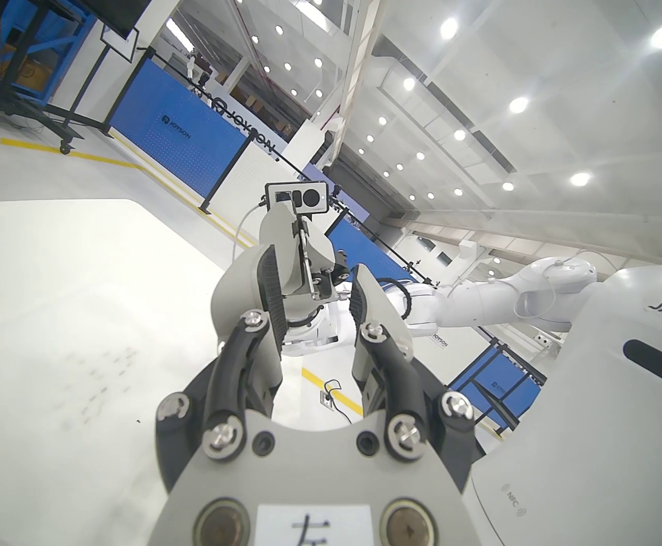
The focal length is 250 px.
[request] Checking: how far is pixel (546, 423) from my camera right now in inches?
[reply] 12.0 inches
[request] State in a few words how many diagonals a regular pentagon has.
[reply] Five diagonals
[request] Say which is more distant from the camera: pixel (503, 487) or pixel (512, 80).
[reply] pixel (512, 80)
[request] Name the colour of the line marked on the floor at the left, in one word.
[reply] Yellow
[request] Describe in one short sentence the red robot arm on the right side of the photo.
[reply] The robot arm on the right is white, not red.
[request] What's the depth of the spot at (76, 259) in this frame in inches?
[reply] 14.2 inches
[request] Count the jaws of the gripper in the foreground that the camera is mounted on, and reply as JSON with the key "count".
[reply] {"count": 2}
